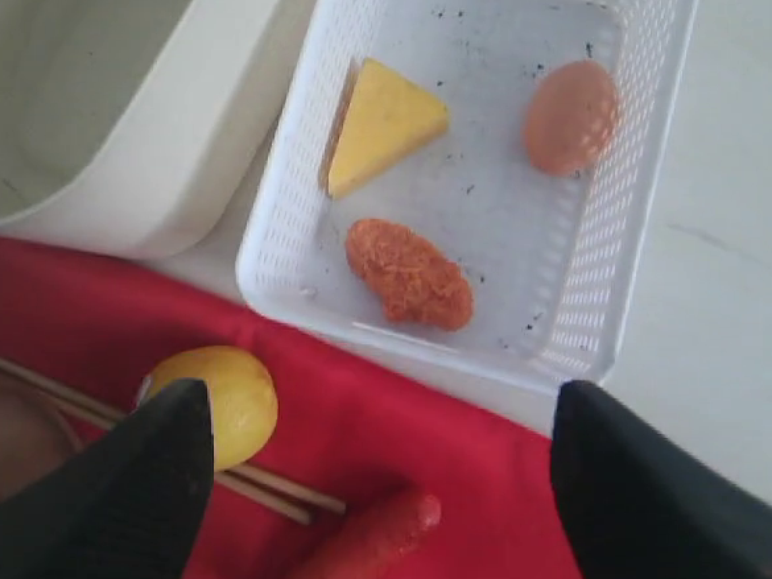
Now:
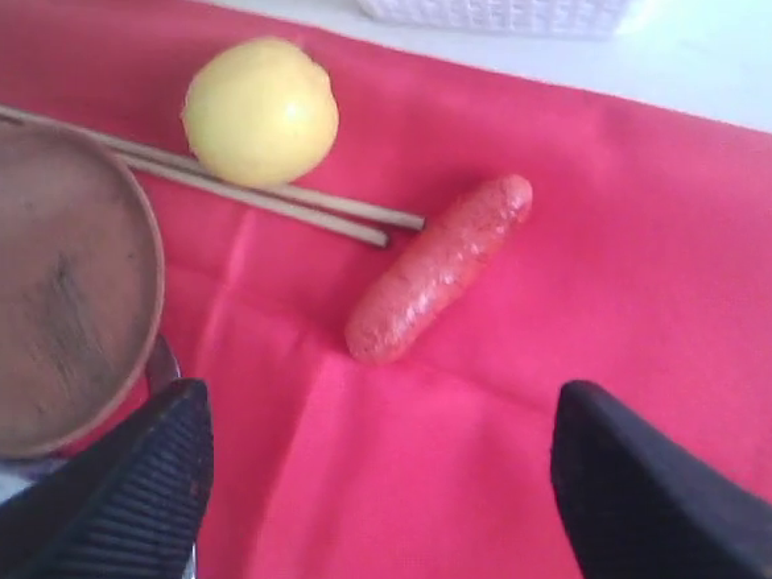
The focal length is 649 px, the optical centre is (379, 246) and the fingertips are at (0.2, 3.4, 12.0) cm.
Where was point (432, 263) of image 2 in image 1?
[350, 569]
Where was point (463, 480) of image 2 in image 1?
out of view
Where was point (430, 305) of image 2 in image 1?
out of view
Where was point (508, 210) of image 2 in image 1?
[419, 532]
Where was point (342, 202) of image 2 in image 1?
[276, 480]
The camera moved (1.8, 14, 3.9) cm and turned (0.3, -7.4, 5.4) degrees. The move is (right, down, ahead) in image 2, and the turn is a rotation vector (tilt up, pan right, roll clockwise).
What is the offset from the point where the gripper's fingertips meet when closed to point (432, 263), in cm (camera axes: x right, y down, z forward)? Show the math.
Match in image 1: (350, 569)
Lens distortion: small
Without the rotation = (350, 569) rotated by (-0.3, 7.4, -5.4) degrees = (465, 572)
Shift in y = 572 − 263 = 309 px
Pixels from centre = 572 − 246 = 326 px
Depth = (focal length × move down − pixels from centre × move ahead) / shift = (649 × 14 − 326 × 3.9) / 309 = (9086 − 1271.4) / 309 = 7814.6 / 309 = 25.3 cm
Right of the camera = (x − centre x) × depth / focal length = (432 − 379) × 25.3 / 649 = 2.1 cm
Down from the camera = (y − centre y) × depth / focal length = (263 − 246) × 25.3 / 649 = 0.7 cm
Offset = (right, down, depth) − fingertips = (2.1, 0.7, 25.3) − (0.2, 3.4, 12.0) = (1.9, -2.7, 13.3) cm
Between the fingers? no
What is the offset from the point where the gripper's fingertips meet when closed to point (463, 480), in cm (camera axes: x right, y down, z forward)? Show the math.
Match in image 1: out of view, so can't triangulate
Depth by eye ≈ 26.0 cm
Right of the camera = (x − centre x) × depth / focal length = (463 − 379) × 26.0 / 649 = 3.4 cm
Down from the camera = (y − centre y) × depth / focal length = (480 − 246) × 26.0 / 649 = 9.4 cm
Offset = (right, down, depth) − fingertips = (3.4, 9.4, 26.0) − (0.2, 3.4, 12.0) = (3.2, 6.0, 14.0) cm
Between the fingers? no
